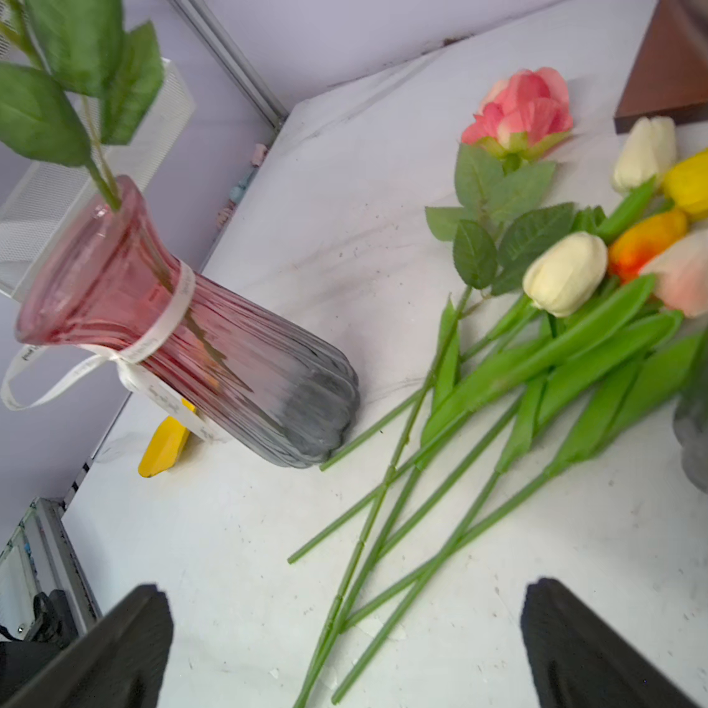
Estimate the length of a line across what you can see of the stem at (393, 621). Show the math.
Real size ~ 16.6 cm
Opposite edges: (334, 704), (501, 473)
Size in pixels = sqrt((501 - 334)**2 + (704 - 473)**2) = 285 px
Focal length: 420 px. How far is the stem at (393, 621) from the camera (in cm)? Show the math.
Distance from the camera = focal length * real size / size in pixels = 420 * 16.6 / 285 = 24.5 cm
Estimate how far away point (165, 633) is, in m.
0.097
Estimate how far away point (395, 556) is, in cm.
27.5
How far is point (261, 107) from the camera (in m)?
0.764
